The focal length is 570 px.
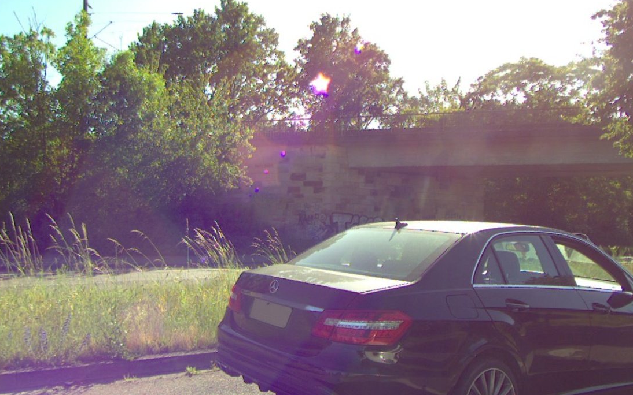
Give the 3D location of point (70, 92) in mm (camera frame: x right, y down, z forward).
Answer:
(-9520, -3971, 21102)

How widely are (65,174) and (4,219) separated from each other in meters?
3.41

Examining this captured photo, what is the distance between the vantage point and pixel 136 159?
23.5 metres

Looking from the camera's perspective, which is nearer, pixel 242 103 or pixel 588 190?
pixel 588 190

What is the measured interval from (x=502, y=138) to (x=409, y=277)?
28.2 m

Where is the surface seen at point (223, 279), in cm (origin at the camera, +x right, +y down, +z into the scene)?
(-53, 45, 317)

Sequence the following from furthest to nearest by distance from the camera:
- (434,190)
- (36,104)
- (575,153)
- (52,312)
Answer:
(434,190) > (575,153) > (36,104) > (52,312)

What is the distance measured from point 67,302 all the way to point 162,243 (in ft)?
62.7

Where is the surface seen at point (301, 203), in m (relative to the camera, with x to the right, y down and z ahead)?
(-0.85, 0.33, 30.70)

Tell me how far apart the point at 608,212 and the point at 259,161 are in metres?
38.2

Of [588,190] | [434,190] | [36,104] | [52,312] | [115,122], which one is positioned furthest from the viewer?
[588,190]

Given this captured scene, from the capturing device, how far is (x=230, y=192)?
103 ft

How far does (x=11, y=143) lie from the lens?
22.8m

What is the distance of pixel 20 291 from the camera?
6521mm

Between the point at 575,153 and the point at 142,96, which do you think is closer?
the point at 142,96

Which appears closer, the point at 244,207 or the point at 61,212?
the point at 61,212

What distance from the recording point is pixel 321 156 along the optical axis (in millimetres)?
30736

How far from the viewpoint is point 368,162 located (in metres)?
32.0

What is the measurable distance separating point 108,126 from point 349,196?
1331cm

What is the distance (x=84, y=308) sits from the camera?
19.2ft

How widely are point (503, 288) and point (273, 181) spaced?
27275 millimetres

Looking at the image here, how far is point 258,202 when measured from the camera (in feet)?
102

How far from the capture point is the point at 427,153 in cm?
3081
